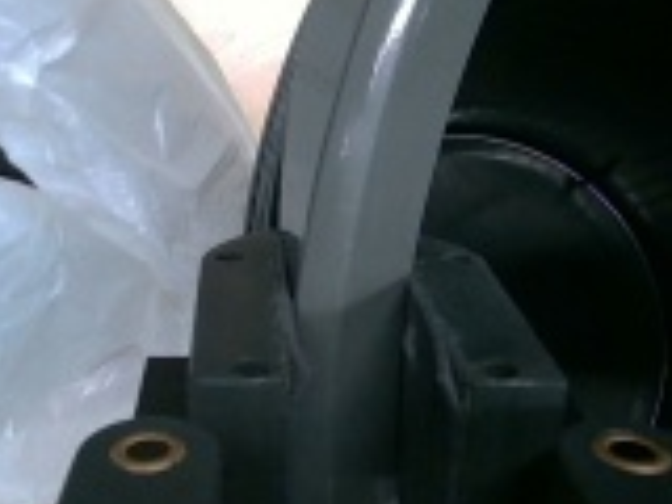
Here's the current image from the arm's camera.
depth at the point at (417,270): 3.8 inches
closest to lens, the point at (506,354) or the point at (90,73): the point at (506,354)
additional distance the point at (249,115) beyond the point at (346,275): 12.6 inches
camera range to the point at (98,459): 2.7 inches
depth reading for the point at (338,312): 3.5 inches
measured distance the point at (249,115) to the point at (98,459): 13.8 inches
